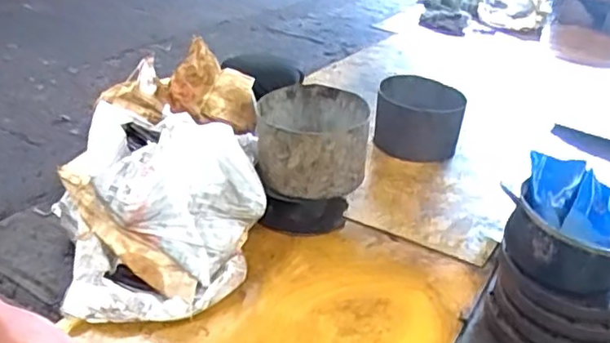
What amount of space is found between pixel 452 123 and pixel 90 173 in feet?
3.595

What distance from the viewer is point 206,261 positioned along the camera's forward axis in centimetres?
130.5

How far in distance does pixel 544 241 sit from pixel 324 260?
537mm

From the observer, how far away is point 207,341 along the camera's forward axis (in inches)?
49.14

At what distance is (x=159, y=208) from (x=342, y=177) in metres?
0.440

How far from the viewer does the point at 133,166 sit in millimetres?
1315

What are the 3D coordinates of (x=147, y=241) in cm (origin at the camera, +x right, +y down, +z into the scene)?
(-33.4, 14.8, 128.2)

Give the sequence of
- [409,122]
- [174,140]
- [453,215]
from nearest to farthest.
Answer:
1. [174,140]
2. [453,215]
3. [409,122]

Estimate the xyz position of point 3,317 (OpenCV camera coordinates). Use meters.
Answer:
(-0.192, 0.093, 0.385)

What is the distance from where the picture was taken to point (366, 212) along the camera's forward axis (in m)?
1.637

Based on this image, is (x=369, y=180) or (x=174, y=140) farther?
(x=369, y=180)

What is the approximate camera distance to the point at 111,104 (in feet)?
4.421

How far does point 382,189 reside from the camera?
178.1 cm

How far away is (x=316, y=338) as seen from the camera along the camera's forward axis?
49.92 inches

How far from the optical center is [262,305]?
1.314 meters

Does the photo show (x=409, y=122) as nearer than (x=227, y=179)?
No

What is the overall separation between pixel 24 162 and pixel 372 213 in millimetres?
979

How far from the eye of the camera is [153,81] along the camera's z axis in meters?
1.526

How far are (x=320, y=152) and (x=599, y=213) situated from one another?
1.965ft

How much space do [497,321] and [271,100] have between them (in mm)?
767

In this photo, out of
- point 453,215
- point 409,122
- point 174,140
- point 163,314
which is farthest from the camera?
point 409,122

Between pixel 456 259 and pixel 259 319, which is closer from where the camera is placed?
pixel 259 319

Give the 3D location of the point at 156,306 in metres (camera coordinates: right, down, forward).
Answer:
(-0.305, 0.276, 1.239)
